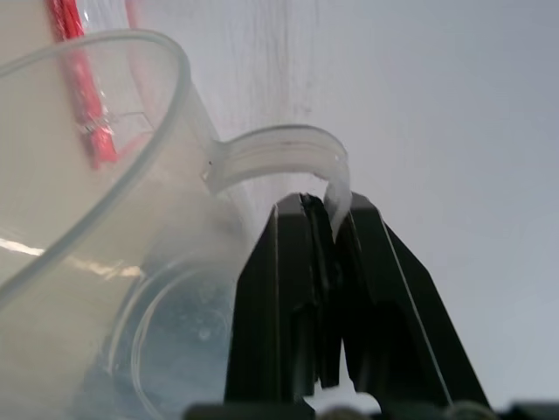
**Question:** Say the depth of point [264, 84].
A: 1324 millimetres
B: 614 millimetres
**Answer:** B

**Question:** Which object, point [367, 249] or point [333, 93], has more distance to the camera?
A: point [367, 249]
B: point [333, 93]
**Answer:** B

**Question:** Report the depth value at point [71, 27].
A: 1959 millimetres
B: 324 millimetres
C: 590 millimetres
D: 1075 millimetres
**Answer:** B

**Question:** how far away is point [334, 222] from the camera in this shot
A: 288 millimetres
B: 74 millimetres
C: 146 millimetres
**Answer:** B

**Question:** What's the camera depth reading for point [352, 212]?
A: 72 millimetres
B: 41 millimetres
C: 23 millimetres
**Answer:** A

